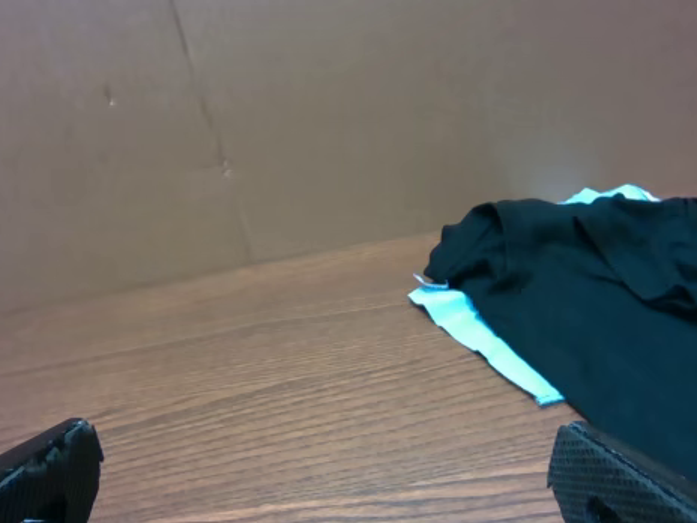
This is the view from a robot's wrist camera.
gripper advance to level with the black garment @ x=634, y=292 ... 26 cm
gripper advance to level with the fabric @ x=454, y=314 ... 31 cm
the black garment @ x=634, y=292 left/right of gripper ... right
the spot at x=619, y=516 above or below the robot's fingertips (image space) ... below
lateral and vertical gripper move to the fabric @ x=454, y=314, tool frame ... right: 12 cm / down: 15 cm
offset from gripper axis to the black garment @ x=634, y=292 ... right: 24 cm / down: 10 cm
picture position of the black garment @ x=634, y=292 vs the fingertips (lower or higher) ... higher
